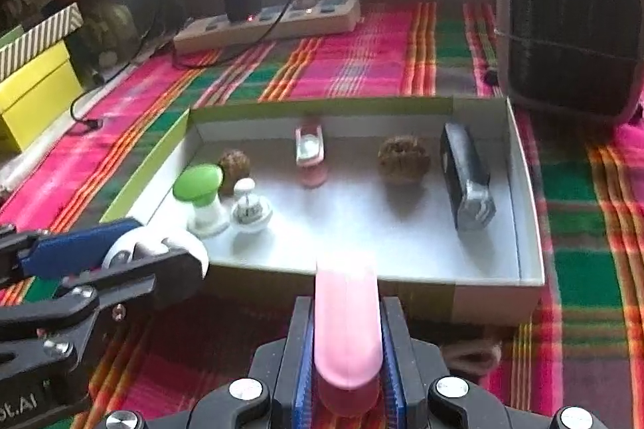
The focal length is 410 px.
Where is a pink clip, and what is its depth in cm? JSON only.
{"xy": [345, 332], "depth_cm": 10.3}
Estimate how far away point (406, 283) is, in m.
0.162
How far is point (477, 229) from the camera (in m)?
0.215
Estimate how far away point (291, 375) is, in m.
0.084
